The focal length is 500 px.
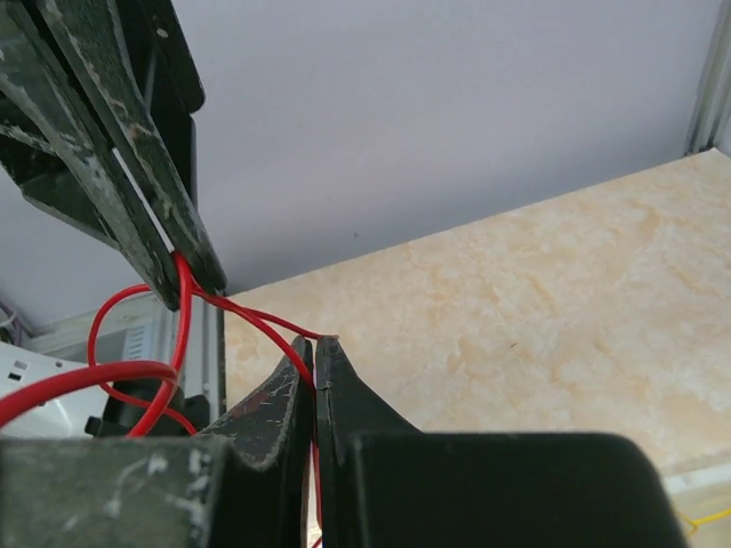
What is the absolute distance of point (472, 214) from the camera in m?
0.74

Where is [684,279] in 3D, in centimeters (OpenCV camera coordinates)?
(34.2, 0.6, 55.0)

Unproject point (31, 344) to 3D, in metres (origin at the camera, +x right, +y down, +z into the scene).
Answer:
(-0.478, 0.101, 0.670)

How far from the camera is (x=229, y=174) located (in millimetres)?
614

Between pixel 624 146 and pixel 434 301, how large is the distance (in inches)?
15.09

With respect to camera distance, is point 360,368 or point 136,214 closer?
point 136,214

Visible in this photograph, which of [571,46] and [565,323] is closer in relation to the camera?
[565,323]

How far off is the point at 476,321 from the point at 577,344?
10.4 centimetres

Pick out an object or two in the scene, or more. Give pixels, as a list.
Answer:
- wire (247,314)

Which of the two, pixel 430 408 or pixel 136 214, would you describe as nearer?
pixel 136 214

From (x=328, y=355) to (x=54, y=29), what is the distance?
89mm

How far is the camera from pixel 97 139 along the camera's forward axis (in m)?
0.09

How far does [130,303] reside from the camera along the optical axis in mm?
694

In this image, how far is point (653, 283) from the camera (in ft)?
1.82

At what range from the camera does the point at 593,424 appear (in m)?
0.45

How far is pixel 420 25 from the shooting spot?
55.9cm

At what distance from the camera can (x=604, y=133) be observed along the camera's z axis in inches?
27.80

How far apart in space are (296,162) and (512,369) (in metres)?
0.35
